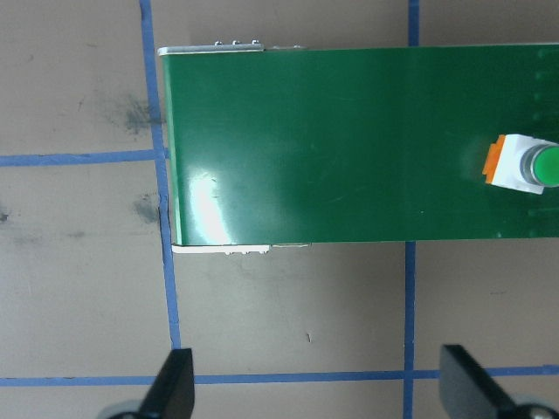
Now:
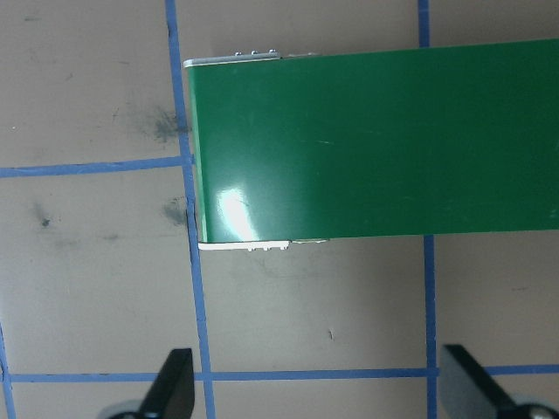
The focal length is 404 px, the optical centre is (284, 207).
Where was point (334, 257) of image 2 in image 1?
[314, 259]
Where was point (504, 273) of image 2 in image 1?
[484, 277]
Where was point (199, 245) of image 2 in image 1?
[173, 247]
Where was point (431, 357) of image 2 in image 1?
[408, 360]
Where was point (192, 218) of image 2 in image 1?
[165, 216]
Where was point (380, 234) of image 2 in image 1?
[364, 239]
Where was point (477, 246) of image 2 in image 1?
[458, 250]
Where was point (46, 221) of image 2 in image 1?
[4, 215]
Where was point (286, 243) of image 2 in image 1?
[266, 248]
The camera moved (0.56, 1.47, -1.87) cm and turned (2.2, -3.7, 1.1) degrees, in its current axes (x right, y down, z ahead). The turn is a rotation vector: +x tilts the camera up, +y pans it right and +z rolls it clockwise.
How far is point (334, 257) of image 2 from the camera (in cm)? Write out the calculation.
In image 1: (314, 259)
Lens distortion: small
Without the rotation = (314, 259) rotated by (-2.2, 3.7, -1.1) degrees = (342, 274)
Parallax in y = 274 − 257 = 17 px
Pixels from centre = 274 − 207 = 67 px
Depth = (focal length × move down − pixels from centre × move ahead) ÷ parallax = (404 × 1.47 − 67 × (-1.87)) ÷ 17 = (593.88 − (-125.29)) ÷ 17 = 719.17 ÷ 17 = 42.3 cm
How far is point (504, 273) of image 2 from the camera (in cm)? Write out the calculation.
In image 1: (484, 277)
Lens distortion: small
Without the rotation = (484, 277) rotated by (-2.2, 3.7, -1.1) degrees = (521, 292)
Parallax in y = 292 − 273 = 19 px
Pixels from centre = 292 − 207 = 85 px
Depth = (focal length × move down − pixels from centre × move ahead) ÷ parallax = (404 × 1.47 − 85 × (-1.87)) ÷ 19 = (593.88 − (-158.95)) ÷ 19 = 752.83 ÷ 19 = 39.6 cm
